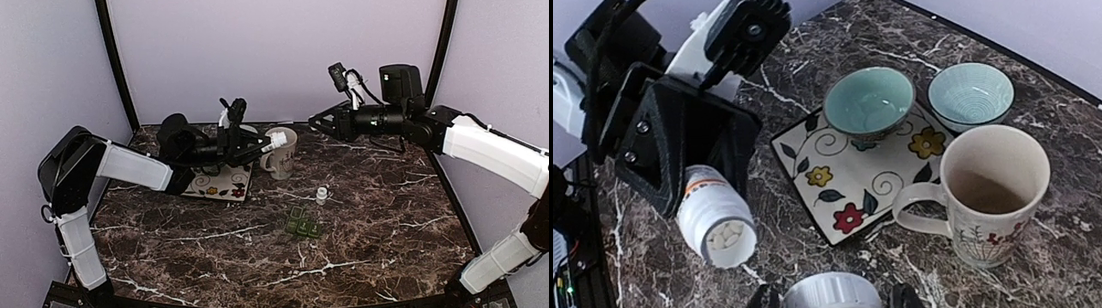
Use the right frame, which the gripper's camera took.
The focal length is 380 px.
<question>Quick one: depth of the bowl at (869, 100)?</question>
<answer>516 millimeters</answer>
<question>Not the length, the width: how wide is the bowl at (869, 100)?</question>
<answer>119 millimeters</answer>
